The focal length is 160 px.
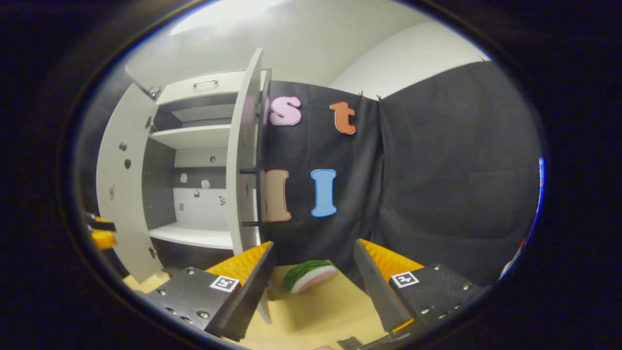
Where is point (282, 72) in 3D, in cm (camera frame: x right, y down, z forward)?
(-41.1, -173.2, 170.4)

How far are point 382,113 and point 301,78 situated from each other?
1.626 m

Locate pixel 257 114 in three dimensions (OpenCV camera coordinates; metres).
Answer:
(-0.177, -0.237, 0.449)

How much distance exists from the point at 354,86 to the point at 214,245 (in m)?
1.999

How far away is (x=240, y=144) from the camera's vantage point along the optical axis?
0.235m

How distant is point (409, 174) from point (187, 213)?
124.0cm

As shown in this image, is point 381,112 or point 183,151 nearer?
point 183,151

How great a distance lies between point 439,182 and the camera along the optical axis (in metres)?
0.634

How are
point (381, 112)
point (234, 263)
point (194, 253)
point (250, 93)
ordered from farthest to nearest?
1. point (381, 112)
2. point (194, 253)
3. point (250, 93)
4. point (234, 263)

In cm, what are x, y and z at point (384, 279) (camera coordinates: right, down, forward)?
(4.7, 7.4, 7.2)

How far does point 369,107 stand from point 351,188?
71.7 cm

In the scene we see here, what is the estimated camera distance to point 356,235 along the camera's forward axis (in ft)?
2.969

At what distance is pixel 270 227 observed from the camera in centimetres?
75.5

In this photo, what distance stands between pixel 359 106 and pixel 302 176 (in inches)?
28.85

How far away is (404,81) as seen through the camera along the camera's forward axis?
88.1cm

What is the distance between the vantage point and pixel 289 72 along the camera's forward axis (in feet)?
5.647

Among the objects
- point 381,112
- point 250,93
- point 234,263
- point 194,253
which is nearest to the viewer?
point 234,263

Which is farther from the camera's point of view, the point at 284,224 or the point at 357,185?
the point at 357,185

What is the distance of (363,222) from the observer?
0.919 metres

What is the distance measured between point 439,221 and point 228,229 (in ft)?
3.532

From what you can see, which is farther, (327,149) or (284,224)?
(327,149)

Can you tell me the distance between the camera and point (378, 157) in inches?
38.21

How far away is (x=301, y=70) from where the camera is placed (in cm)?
170.7
